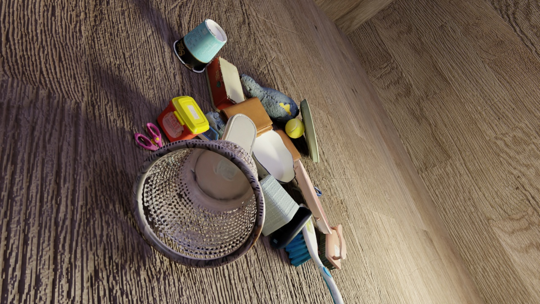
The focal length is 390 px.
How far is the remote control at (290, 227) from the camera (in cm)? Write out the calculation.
Opposite edges: (309, 209), (272, 246)
Real size parallel to the image plane ≈ 13.0 cm
Apparent size = √((309 − 272)² + (246 − 209)²) = 52 px
Depth = focal length × real size / apparent size = 390 × 13.0 / 52 = 97.5 cm
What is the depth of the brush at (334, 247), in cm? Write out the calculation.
Opposite edges: (332, 226), (338, 269)
Real size parallel to the image plane ≈ 12.6 cm
Apparent size = √((338 − 332)² + (269 − 226)²) = 43 px
Depth = focal length × real size / apparent size = 390 × 12.6 / 43 = 114.3 cm
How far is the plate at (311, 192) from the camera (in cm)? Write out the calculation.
Opposite edges: (294, 161), (327, 233)
Real size parallel to the image plane ≈ 22.7 cm
Apparent size = √((327 − 294)² + (233 − 161)²) = 79 px
Depth = focal length × real size / apparent size = 390 × 22.7 / 79 = 112.1 cm
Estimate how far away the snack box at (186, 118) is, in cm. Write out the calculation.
Opposite edges: (169, 101), (193, 137)
Real size parallel to the image plane ≈ 9.6 cm
Apparent size = √((193 − 169)² + (137 − 101)²) = 43 px
Depth = focal length × real size / apparent size = 390 × 9.6 / 43 = 87.1 cm
